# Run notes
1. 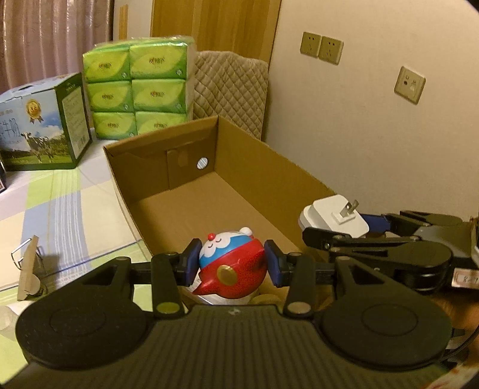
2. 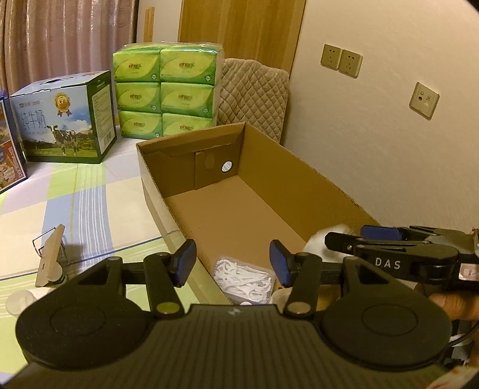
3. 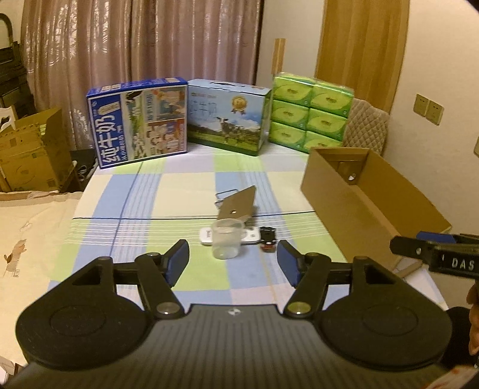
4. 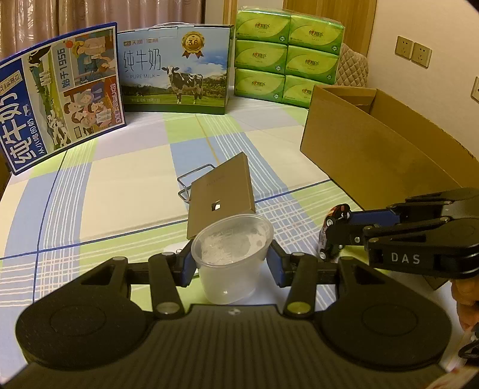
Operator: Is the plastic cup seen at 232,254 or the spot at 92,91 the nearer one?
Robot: The plastic cup seen at 232,254
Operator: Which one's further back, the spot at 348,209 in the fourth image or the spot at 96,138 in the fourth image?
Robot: The spot at 96,138 in the fourth image
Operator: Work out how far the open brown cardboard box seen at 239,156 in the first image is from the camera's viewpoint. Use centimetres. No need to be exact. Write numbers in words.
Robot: Thirty-eight centimetres
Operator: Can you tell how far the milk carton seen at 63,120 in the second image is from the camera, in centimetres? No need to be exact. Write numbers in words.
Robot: Thirty-seven centimetres
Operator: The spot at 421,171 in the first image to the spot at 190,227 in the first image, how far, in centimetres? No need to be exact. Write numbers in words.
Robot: Sixty-five centimetres
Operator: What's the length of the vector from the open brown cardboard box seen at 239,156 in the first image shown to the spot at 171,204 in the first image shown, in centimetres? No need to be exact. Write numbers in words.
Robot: Fifteen centimetres
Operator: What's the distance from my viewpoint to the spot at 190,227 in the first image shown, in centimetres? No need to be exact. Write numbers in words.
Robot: Thirty-six centimetres
